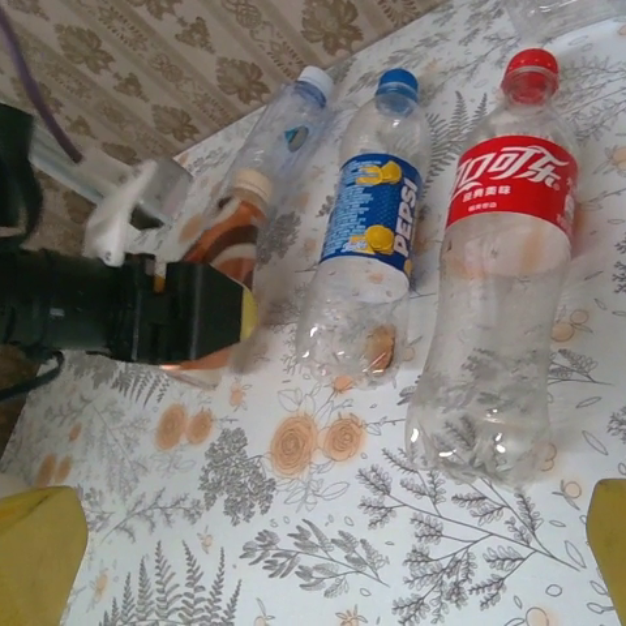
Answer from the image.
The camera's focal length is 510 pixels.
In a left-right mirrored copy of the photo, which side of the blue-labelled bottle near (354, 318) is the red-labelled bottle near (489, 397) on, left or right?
left
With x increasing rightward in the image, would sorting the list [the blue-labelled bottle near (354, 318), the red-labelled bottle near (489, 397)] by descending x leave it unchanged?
no
